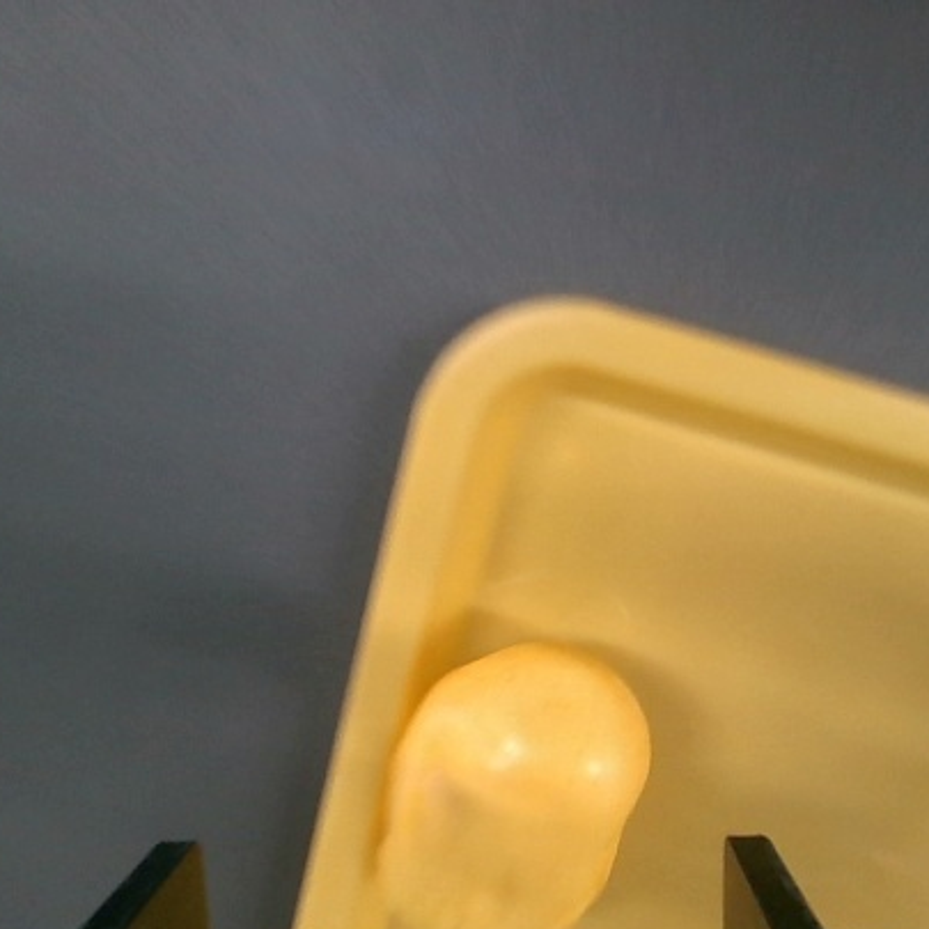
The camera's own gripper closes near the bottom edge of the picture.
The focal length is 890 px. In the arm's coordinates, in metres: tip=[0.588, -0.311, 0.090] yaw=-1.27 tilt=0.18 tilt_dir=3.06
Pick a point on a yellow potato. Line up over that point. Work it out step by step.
Yellow potato: at (519, 790)
Going straight down, the gripper lands at: (491, 779)
Gap right in the picture ≈ 0.006 m
Gap up in the picture ≈ -0.003 m
Picture right, in the arm's axes = (cos(yaw), sin(yaw)) = (cos(-1.27), sin(-1.27)) = (0.296, -0.955)
Picture up, in the arm's axes = (-sin(yaw), cos(yaw)) = (0.955, 0.296)
Move = gap right · picture right + gap up · picture up = 0.006 · (0.296, -0.955) + (-0.003) · (0.955, 0.296) = (-0.001, -0.007) m
Target = tip + move = (0.588, -0.311) + (-0.001, -0.007) = (0.587, -0.318) m
Length of the move = √((-0.001)² + (-0.007)²) = 0.007 m
Lined up already (within 0.02 m)? 0.007 < 0.02, so yes
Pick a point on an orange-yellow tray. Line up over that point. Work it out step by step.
Orange-yellow tray: at (884, 595)
Going straight down, the gripper lands at: (491, 779)
Gap right in the picture ≈ 0.102 m
Gap up in the picture ≈ 0.030 m
Picture right, in the arm's axes = (cos(yaw), sin(yaw)) = (cos(-1.27), sin(-1.27)) = (0.296, -0.955)
Picture up, in the arm's axes = (-sin(yaw), cos(yaw)) = (0.955, 0.296)
Move = gap right · picture right + gap up · picture up = 0.102 · (0.296, -0.955) + 0.030 · (0.955, 0.296) = (0.059, -0.089) m
Target = tip + move = (0.588, -0.311) + (0.059, -0.089) = (0.647, -0.400) m
Length of the move = √(0.059² + (-0.089)²) = 0.107 m
Lined up already (within 0.02 m)? 0.107 ≥ 0.02, so no
